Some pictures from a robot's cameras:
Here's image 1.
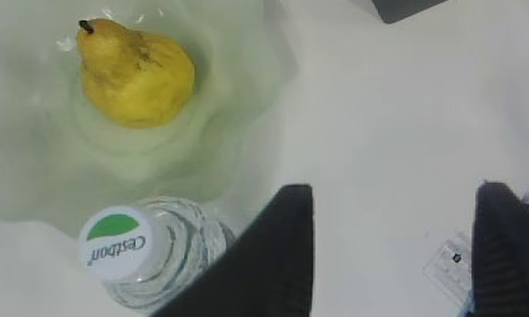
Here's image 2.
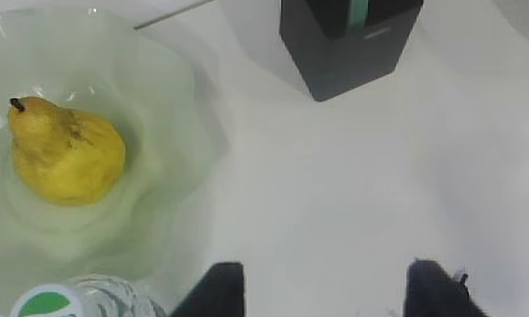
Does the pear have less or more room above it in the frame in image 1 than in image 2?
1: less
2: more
1
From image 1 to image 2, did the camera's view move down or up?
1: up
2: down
1
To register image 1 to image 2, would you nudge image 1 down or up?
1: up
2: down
2
